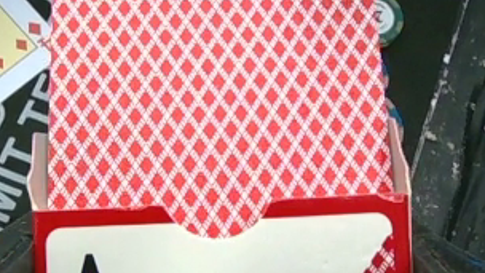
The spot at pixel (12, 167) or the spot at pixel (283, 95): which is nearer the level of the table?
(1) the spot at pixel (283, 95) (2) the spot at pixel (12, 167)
2
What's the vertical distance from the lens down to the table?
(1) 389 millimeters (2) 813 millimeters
1
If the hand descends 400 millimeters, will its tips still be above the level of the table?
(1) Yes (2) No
2
